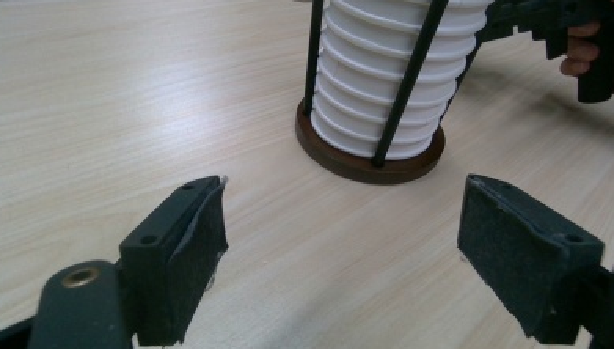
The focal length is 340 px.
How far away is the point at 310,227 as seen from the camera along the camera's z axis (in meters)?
0.184

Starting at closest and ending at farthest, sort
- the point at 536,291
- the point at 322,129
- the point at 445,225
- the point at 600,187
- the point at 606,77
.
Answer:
the point at 536,291 < the point at 445,225 < the point at 322,129 < the point at 600,187 < the point at 606,77

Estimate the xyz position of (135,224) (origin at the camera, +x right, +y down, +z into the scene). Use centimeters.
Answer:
(-8.7, 2.5, 17.3)

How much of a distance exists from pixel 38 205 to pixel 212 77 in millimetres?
158

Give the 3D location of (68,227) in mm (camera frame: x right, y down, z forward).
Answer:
(-117, 26, 167)

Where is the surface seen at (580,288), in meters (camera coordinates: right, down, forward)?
(0.053, 0.022, 0.065)

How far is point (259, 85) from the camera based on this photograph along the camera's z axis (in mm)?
285

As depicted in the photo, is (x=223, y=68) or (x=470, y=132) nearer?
(x=470, y=132)

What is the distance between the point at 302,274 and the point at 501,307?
0.098 metres

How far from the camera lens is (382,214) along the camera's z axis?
19.6cm

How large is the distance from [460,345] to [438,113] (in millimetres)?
125

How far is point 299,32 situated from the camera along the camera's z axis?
379 mm

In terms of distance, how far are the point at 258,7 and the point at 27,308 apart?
0.390m

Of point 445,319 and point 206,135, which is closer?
point 445,319

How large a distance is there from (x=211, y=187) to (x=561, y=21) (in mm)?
281

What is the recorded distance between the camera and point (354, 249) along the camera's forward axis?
0.581ft

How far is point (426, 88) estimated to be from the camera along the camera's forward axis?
18.0cm

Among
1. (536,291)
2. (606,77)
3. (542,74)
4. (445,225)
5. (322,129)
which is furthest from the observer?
(542,74)

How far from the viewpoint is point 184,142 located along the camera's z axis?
222 millimetres

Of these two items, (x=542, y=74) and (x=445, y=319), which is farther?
(x=542, y=74)

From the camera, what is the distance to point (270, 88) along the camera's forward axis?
0.282 m

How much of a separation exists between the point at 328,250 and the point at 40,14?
0.373 meters

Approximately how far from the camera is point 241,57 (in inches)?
12.53
